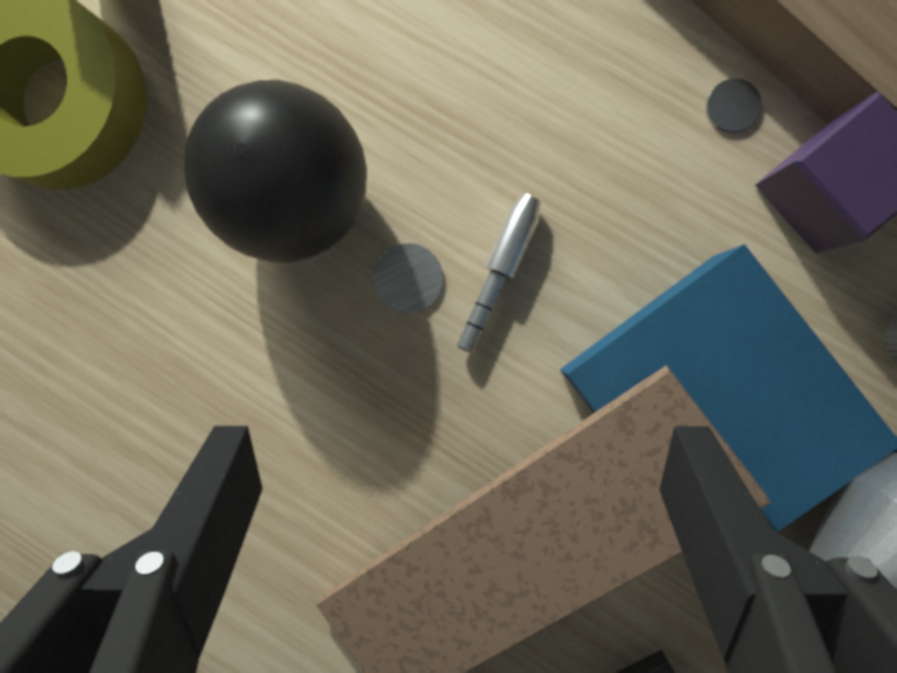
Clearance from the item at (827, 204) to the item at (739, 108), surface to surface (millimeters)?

16 millimetres

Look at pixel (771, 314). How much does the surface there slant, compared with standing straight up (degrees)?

90°

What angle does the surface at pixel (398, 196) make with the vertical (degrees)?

90°

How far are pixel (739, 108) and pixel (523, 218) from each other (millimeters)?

84 millimetres

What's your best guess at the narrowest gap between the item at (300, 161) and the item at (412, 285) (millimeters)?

17 millimetres

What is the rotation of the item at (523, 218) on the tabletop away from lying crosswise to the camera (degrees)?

66°

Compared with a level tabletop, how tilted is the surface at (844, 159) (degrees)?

0°

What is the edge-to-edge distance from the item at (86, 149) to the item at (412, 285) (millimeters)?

104 millimetres

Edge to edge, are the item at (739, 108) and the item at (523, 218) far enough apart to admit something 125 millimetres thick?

no

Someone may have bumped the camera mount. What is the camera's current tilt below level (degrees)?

85°

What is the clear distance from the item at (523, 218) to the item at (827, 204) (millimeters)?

73 millimetres

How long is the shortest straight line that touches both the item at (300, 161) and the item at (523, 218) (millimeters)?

46 millimetres

